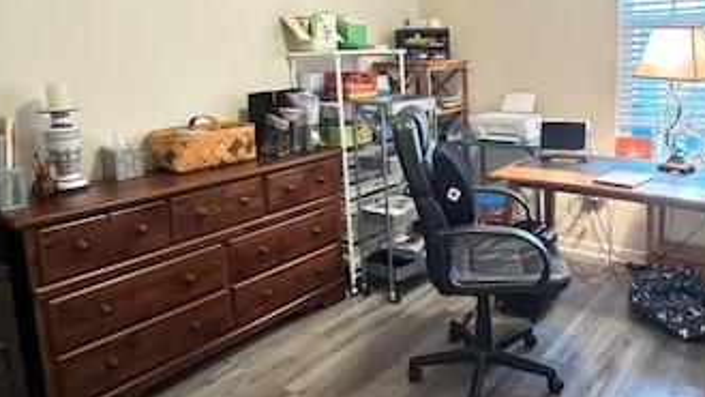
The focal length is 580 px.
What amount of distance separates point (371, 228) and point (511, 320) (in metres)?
0.99

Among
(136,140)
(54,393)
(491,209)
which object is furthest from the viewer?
(491,209)

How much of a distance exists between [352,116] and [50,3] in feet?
4.74

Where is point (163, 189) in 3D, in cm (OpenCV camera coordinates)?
(-70, -5, 245)

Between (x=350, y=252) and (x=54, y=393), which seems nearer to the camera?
(x=54, y=393)

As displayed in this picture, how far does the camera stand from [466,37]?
375 centimetres

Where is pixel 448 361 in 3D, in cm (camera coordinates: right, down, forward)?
(41, 66, 241)

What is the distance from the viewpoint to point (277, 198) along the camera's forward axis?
282cm

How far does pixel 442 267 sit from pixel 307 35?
162 cm

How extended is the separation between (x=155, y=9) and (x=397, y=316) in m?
1.84

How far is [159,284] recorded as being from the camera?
2.48 meters

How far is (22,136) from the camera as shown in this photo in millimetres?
2499

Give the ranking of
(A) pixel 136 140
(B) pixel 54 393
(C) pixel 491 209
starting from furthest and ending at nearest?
1. (C) pixel 491 209
2. (A) pixel 136 140
3. (B) pixel 54 393

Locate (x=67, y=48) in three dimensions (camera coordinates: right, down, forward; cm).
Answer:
(-111, -61, 253)

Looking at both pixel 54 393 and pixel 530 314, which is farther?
pixel 530 314

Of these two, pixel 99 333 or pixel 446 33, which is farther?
pixel 446 33

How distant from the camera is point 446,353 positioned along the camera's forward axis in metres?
2.43

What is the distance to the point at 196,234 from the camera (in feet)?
8.37

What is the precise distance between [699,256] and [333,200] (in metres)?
2.02

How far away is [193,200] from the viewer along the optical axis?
2520 mm

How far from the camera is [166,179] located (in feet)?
8.63

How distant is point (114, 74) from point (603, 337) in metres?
2.45

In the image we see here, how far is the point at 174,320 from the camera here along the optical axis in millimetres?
2547
